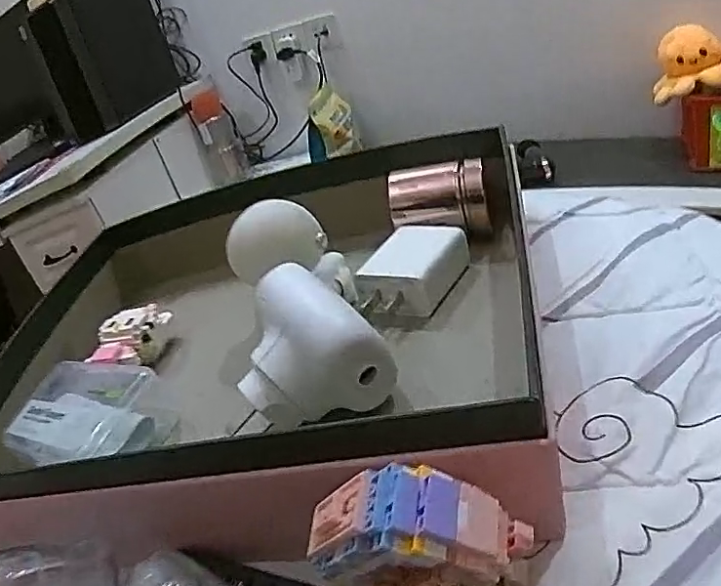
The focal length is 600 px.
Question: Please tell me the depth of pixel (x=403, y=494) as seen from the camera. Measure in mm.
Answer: 136 mm

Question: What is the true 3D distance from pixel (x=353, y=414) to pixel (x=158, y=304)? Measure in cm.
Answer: 21.1 cm

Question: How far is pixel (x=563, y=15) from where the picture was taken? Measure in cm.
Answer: 114.5 cm

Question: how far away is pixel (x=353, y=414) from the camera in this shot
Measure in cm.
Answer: 23.6 cm

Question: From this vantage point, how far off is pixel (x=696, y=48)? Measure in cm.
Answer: 93.7 cm

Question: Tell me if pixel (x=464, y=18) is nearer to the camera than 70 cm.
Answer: nope

